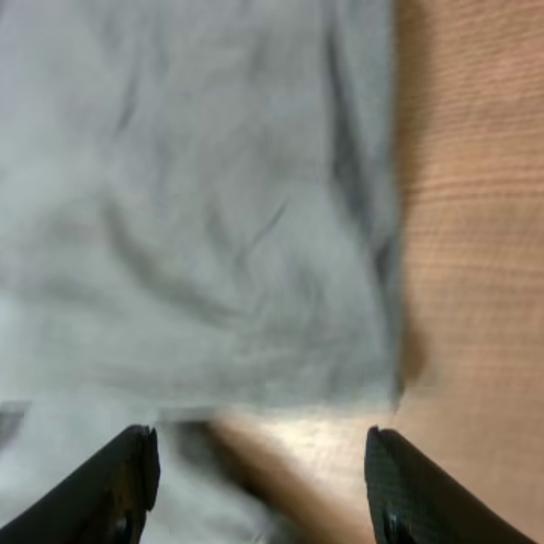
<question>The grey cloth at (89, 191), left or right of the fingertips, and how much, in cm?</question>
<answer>8.3 left</answer>
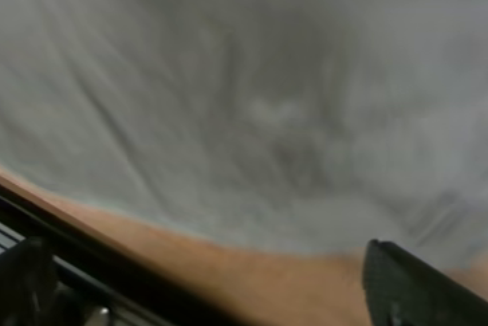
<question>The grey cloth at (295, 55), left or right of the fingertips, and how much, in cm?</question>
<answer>2.4 right</answer>
